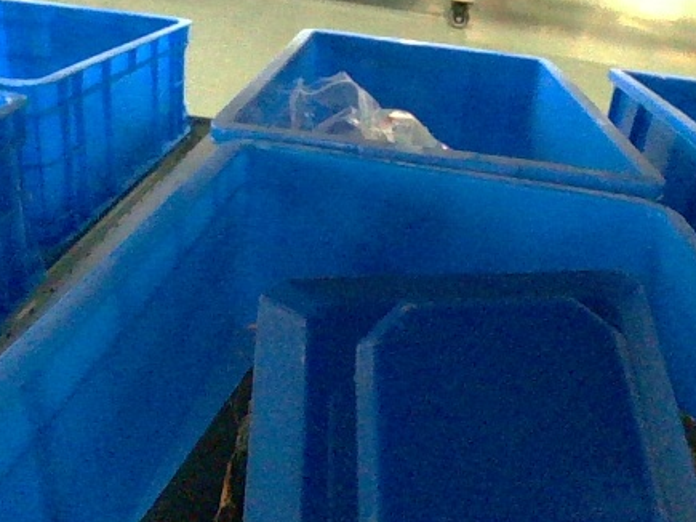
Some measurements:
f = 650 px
- closer to camera: the blue bin at (71, 409) or the spot at (386, 133)?
= blue bin at (71, 409)
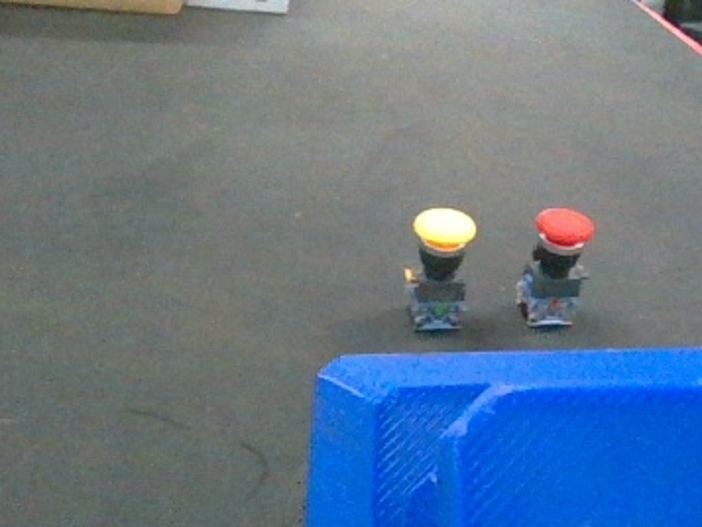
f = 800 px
- closer to camera: the dark conveyor belt at (103, 301) or the spot at (317, 238)?
= dark conveyor belt at (103, 301)
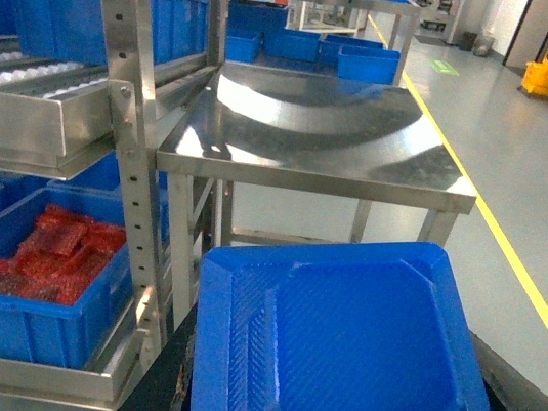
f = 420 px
- closer to camera: the blue tray at (346, 352) or the spot at (269, 159)?
= blue tray at (346, 352)
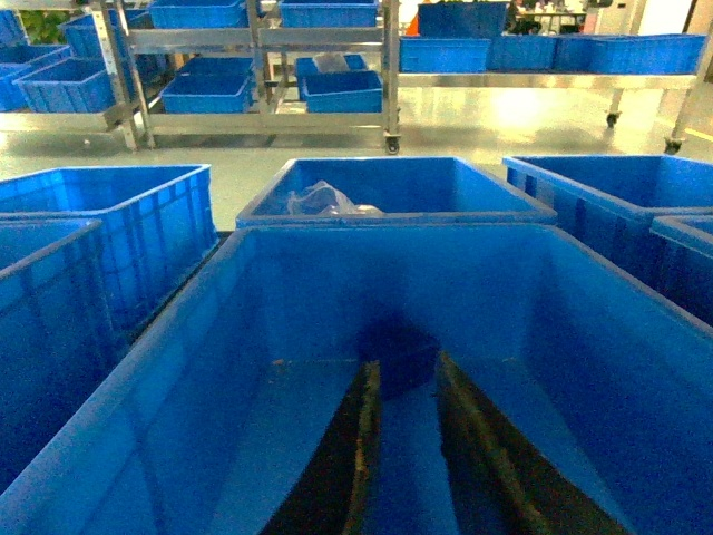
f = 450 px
- closer to camera: the spot at (455, 369) or the blue bin at (168, 368)?
= spot at (455, 369)
